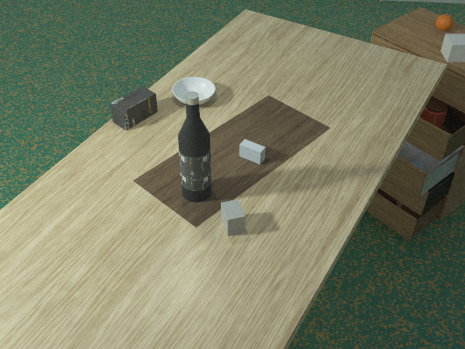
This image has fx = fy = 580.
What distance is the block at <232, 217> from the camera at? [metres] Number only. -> 1.36
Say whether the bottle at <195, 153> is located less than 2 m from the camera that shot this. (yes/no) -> Yes.
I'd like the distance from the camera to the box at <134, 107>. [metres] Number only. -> 1.67
